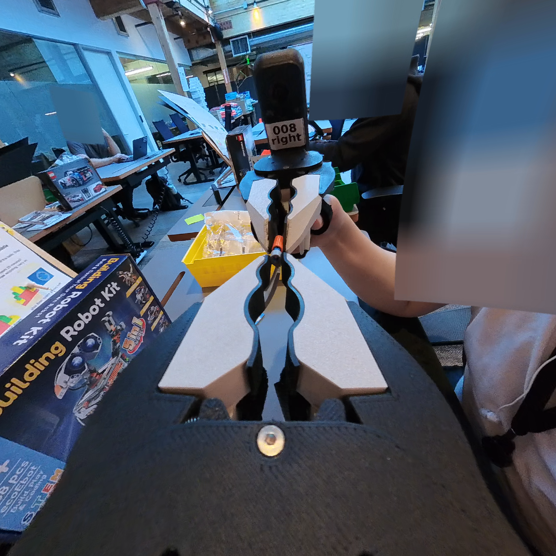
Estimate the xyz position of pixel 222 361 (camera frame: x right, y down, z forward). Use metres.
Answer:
(-0.017, 0.026, 0.071)

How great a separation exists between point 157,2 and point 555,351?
7.518 meters

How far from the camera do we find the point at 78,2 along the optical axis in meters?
4.340

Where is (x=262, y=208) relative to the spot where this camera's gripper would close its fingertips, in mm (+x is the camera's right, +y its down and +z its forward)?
(-12, -41, 31)

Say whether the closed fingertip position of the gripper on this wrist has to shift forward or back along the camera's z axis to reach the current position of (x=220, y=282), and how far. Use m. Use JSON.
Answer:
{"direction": "forward", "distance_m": 0.492}

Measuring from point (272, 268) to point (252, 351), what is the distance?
14.33 inches

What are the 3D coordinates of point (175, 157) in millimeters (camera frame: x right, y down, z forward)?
(-1871, -2204, 4263)

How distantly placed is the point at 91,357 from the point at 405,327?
50.8cm

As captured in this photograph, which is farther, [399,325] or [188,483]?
[399,325]

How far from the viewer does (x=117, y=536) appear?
39mm

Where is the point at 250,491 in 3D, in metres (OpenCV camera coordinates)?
(-0.005, 0.040, 0.043)

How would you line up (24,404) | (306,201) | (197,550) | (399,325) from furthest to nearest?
(399,325) → (24,404) → (306,201) → (197,550)

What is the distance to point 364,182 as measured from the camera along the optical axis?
1088mm

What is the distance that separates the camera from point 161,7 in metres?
4.979

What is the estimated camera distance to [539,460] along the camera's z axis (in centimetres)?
25.1

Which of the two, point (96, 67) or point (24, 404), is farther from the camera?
point (96, 67)

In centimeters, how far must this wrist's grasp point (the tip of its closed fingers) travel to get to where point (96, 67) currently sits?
720.4

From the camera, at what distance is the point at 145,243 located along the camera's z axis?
2.497 metres

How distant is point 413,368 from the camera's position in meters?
0.069

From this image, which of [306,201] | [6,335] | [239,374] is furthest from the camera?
[6,335]

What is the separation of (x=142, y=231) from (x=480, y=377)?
326.9 cm

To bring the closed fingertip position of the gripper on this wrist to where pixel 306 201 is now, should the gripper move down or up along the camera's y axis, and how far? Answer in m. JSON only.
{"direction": "up", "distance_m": 0.045}

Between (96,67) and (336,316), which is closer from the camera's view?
(336,316)

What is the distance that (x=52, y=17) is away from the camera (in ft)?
12.791

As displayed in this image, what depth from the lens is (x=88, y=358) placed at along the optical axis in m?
0.320

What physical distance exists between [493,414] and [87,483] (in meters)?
0.413

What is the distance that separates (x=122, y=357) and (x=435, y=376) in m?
0.493
